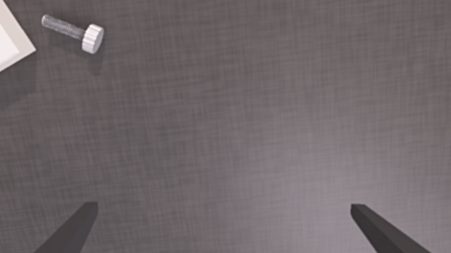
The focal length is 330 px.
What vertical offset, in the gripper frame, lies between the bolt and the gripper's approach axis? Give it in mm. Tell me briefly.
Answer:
Around 55 mm up, I think.
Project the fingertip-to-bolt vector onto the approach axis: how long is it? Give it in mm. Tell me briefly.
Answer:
Estimated 41 mm.
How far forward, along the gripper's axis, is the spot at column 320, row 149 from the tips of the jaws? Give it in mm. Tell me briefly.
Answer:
Around 56 mm forward.
